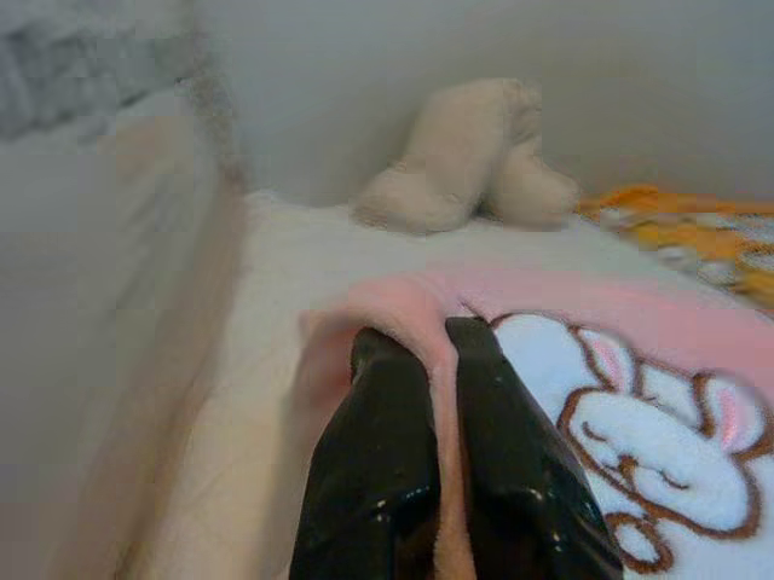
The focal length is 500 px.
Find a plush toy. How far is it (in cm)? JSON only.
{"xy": [465, 152], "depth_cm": 100.2}
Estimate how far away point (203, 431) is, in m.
0.427
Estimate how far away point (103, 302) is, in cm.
34.1
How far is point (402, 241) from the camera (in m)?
0.901
